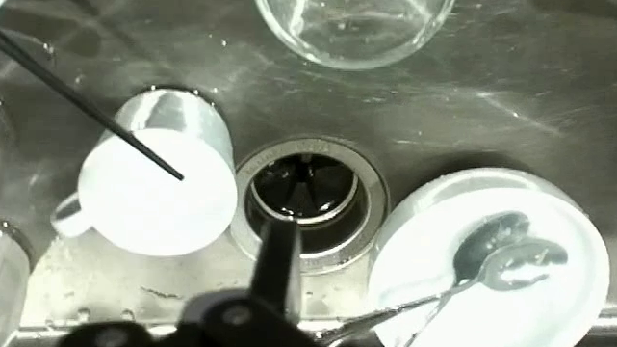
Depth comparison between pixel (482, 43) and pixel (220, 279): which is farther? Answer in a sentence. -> Out of pixel (482, 43) and pixel (220, 279), the one further from the camera is pixel (220, 279).
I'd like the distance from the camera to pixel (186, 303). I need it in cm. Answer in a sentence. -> From the viewpoint of this photo, pixel (186, 303) is 54.1cm away.
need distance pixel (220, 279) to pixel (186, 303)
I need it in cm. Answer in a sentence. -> The distance from pixel (220, 279) to pixel (186, 303) is 3.5cm.
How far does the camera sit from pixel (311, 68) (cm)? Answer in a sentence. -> The z-distance from the camera to pixel (311, 68) is 44.7cm.
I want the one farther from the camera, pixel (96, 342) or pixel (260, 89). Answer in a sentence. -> As for pixel (96, 342) and pixel (260, 89), the farther away is pixel (260, 89).
